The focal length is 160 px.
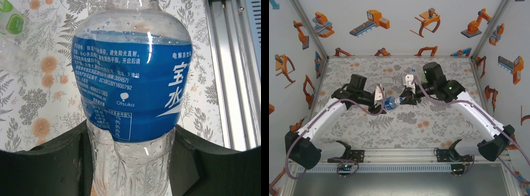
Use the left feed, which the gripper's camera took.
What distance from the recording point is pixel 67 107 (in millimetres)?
351

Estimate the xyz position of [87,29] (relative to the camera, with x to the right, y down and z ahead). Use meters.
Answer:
(-0.018, -0.030, 0.071)

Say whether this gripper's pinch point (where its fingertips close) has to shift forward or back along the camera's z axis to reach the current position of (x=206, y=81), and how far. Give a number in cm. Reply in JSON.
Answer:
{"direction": "forward", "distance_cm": 18.7}

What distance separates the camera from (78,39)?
7.2 centimetres

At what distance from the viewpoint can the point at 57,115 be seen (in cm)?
34.9

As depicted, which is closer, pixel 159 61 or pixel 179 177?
pixel 159 61

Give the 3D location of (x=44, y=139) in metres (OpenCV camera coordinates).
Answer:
(-0.181, 0.089, 0.342)

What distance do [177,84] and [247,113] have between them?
32.7cm

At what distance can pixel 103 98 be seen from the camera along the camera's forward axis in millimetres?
73

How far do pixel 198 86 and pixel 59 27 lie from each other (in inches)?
13.97

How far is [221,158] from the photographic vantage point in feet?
0.149

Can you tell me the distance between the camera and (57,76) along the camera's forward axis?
36.7 centimetres

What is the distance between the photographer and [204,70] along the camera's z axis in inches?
13.41

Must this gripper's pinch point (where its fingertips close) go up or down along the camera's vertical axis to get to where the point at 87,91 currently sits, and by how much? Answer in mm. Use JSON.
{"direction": "up", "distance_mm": 22}

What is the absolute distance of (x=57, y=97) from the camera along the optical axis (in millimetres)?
357

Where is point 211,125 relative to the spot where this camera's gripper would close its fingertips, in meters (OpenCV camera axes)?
(0.164, 0.035, 0.169)

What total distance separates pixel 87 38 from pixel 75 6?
0.405 meters

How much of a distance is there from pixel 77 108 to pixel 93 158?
25.7cm

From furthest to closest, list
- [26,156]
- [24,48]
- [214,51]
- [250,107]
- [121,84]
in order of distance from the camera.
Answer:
[24,48]
[214,51]
[250,107]
[121,84]
[26,156]

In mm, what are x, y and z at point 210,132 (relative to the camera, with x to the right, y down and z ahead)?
(163, 67, 316)

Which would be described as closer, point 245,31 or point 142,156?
point 142,156

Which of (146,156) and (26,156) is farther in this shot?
(146,156)

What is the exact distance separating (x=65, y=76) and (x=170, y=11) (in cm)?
28.7

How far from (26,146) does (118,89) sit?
36.6 centimetres

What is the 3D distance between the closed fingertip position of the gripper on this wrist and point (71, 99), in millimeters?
242

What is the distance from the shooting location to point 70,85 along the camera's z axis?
36.0 cm

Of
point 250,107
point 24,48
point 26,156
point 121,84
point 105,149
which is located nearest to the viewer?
point 26,156
